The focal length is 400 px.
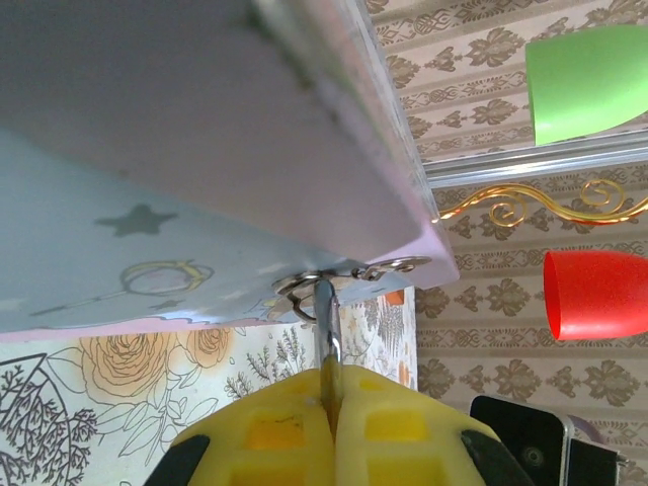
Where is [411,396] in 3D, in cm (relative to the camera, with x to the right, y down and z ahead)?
(1.6, 2.9, 7.5)

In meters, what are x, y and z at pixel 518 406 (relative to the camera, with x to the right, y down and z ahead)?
(0.089, 0.076, 0.182)

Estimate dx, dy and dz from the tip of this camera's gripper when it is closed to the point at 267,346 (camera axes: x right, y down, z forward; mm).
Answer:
(-34, 22, 120)

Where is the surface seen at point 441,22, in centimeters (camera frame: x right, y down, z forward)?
(14.4, -27.7, 49.1)

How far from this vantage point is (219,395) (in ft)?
0.561

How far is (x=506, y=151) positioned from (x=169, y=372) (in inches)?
29.96

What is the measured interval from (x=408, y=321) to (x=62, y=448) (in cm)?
55.9

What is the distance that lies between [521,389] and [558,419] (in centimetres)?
55.0

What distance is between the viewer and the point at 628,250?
658 mm

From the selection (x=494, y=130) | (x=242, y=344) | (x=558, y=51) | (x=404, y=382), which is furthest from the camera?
(x=494, y=130)

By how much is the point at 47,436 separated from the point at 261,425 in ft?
0.236

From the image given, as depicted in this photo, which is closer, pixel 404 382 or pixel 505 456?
pixel 505 456

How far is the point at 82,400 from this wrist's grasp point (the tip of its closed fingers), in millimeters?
76

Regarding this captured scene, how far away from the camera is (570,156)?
0.708 metres

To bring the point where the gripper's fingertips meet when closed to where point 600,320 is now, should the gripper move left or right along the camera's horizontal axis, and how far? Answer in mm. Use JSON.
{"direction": "right", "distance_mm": 235}

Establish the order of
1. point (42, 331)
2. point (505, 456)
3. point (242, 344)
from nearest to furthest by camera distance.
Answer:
point (505, 456), point (42, 331), point (242, 344)

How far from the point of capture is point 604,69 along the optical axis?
284 mm

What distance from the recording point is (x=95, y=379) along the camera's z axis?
0.385 ft

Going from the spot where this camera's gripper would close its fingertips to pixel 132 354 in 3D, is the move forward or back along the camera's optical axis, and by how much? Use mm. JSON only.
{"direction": "forward", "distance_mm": 37}

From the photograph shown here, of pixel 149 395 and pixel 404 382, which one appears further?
pixel 404 382

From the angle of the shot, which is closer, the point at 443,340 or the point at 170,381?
the point at 170,381

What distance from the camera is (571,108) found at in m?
0.298

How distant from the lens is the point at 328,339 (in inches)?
3.12

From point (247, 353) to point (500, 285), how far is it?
628mm

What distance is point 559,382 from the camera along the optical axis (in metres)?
0.634

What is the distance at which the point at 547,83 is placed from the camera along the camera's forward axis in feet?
0.973
